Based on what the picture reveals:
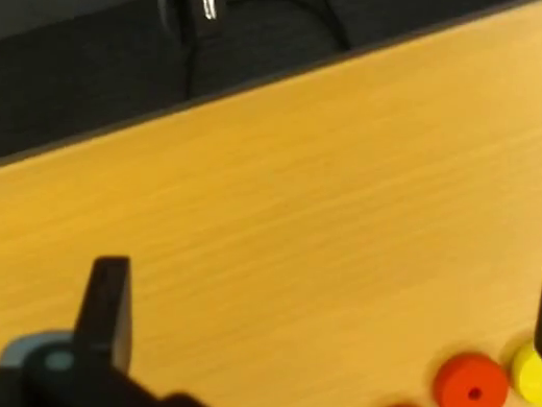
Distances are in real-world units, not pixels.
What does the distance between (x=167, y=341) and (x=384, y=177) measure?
0.134 meters

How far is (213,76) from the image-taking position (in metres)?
1.362

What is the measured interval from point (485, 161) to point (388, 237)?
59mm

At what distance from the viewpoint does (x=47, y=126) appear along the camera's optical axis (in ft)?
4.292

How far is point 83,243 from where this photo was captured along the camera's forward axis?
1.184 feet

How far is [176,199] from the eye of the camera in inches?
14.25

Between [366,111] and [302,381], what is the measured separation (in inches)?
5.64

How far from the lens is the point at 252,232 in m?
0.373

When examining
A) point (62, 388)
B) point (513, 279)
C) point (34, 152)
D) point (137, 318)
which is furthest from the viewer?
point (513, 279)

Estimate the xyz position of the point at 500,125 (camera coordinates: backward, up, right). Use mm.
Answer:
(-378, 37, 109)

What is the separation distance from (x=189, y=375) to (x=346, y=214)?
114 millimetres

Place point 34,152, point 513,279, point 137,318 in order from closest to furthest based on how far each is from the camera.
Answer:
point 34,152
point 137,318
point 513,279

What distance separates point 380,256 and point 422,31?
0.111 m

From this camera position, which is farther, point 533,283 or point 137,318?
point 533,283

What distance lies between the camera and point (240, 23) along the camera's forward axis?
4.415ft

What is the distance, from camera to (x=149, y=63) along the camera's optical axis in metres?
1.308

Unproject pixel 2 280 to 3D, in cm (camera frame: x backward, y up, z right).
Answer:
(-35.9, -3.7, -13.0)

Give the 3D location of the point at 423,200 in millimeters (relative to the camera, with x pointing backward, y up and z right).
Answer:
(-383, 2, 74)

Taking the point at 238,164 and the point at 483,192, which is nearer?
the point at 238,164

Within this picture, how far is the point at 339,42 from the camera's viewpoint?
138.4 centimetres

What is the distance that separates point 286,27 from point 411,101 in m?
1.029

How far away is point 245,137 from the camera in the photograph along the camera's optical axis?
0.359 meters

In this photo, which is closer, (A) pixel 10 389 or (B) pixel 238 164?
(A) pixel 10 389
